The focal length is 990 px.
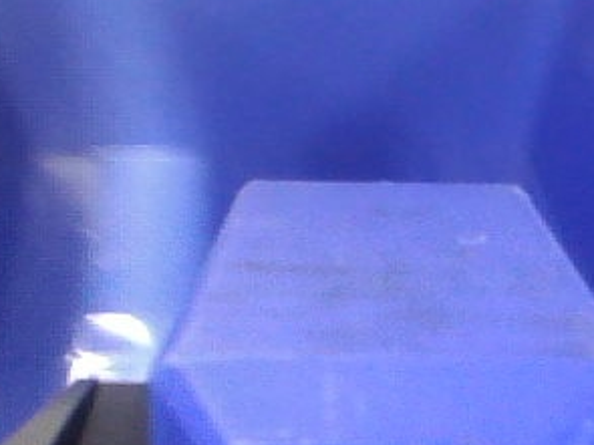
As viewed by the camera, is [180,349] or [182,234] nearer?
[180,349]

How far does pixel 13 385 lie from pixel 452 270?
1.204ft

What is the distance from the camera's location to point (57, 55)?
1.736ft

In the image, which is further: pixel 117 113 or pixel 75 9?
pixel 117 113

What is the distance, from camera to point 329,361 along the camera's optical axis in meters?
0.088

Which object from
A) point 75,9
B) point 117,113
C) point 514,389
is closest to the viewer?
point 514,389

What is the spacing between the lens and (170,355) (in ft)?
0.294

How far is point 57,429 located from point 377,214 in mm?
52

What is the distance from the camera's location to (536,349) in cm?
9.0

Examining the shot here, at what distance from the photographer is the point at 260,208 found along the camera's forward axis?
0.448ft

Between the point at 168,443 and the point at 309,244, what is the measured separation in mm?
40

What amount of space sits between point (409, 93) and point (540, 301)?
46.6cm

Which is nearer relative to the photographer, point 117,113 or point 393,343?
point 393,343

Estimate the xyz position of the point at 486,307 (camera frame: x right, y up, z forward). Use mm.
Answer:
(19, -9, 99)

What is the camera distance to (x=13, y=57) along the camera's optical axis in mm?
527

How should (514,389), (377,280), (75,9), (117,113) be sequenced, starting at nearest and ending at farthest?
(514,389), (377,280), (75,9), (117,113)

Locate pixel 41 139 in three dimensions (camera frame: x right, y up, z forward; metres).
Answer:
(-0.139, 0.045, 0.559)

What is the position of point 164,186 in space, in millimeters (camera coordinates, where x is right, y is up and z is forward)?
(-72, 20, 552)

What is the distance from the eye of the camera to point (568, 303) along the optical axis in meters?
0.100

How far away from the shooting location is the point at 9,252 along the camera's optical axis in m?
0.505

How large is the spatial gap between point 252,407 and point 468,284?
3.3cm

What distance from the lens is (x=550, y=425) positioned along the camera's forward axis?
8.0cm
